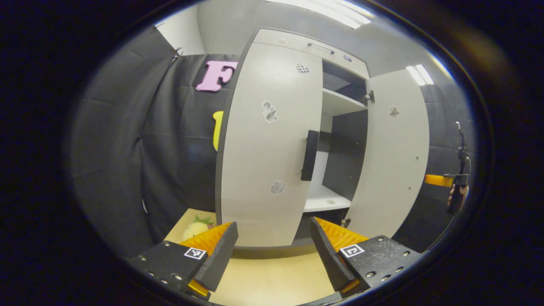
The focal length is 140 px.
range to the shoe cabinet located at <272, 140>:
0.358 m.
